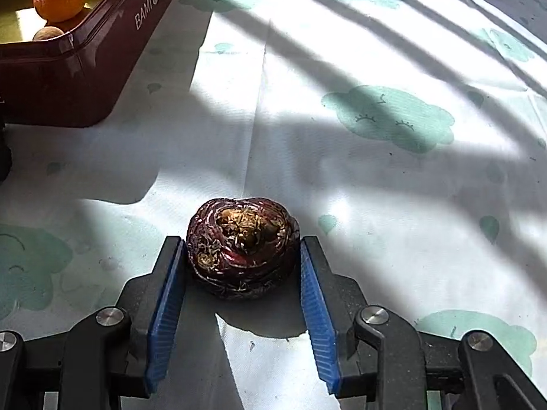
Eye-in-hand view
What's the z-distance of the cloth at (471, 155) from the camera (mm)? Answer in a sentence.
In this image, the depth of the cloth at (471, 155) is roughly 156 mm.
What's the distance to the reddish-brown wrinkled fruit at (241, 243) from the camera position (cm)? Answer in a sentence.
In camera coordinates, the reddish-brown wrinkled fruit at (241, 243) has a depth of 10.4 cm.
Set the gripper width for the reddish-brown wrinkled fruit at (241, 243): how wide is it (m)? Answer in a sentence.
The estimated width of the reddish-brown wrinkled fruit at (241, 243) is 0.035 m.
